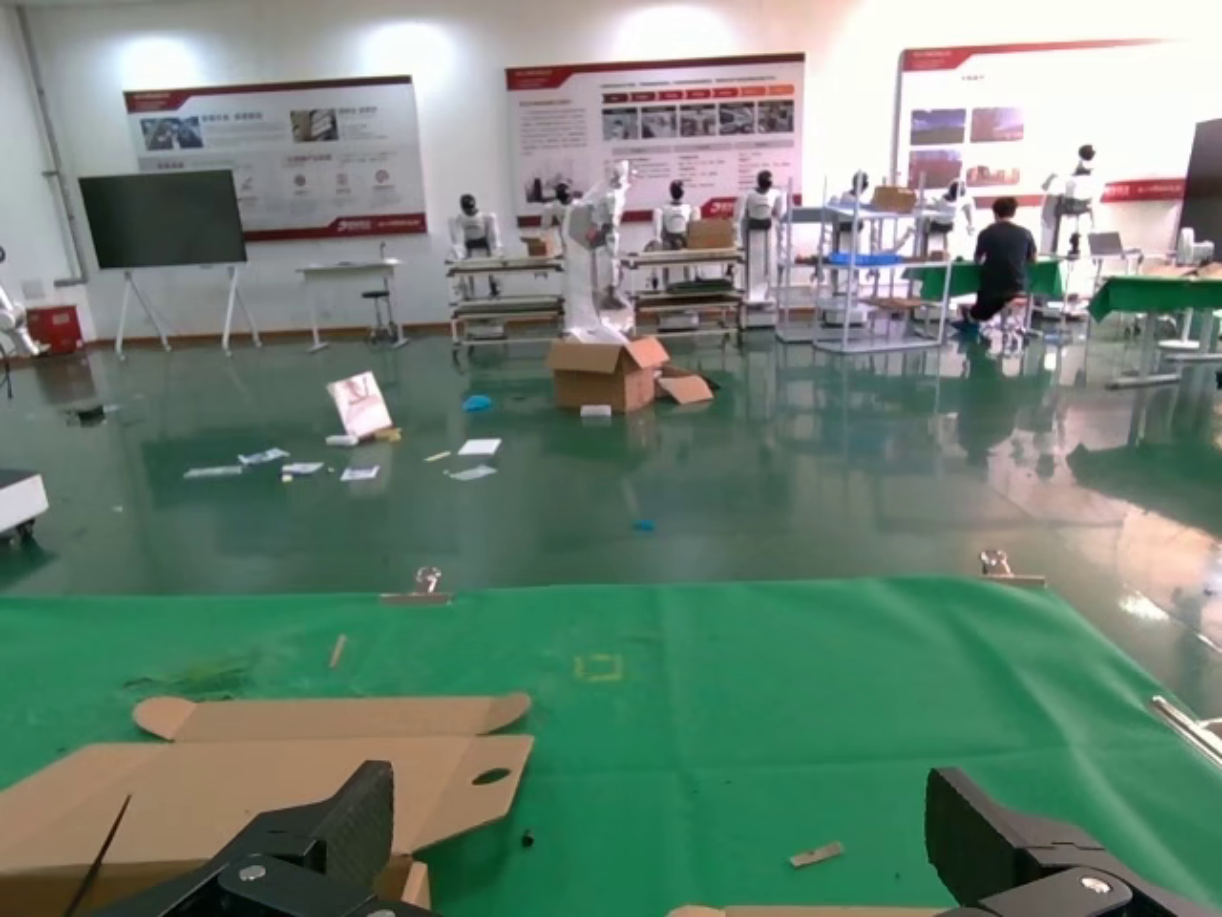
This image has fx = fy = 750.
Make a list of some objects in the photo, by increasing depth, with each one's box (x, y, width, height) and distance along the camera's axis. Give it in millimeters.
brown cardboard box: [0, 695, 533, 222]; 511 mm
metal binder clip: [380, 565, 73, 41]; 803 mm
brown cardboard box: [548, 336, 120, 77]; 4327 mm
brown cardboard box: [871, 185, 45, 29]; 6341 mm
white humanoid robot: [1041, 145, 59, 113]; 6551 mm
white poster board: [895, 40, 317, 166]; 6587 mm
brown cardboard box: [521, 233, 38, 25]; 6598 mm
red box: [27, 306, 55, 49]; 6724 mm
white poster board: [124, 76, 304, 165]; 6891 mm
white humanoid robot: [651, 180, 48, 108]; 6928 mm
white poster board: [506, 53, 298, 172]; 6934 mm
brown cardboard box: [687, 220, 48, 30]; 6942 mm
white humanoid robot: [735, 170, 50, 138]; 6973 mm
white humanoid robot: [449, 193, 53, 105]; 7139 mm
black stool: [361, 288, 38, 56]; 7432 mm

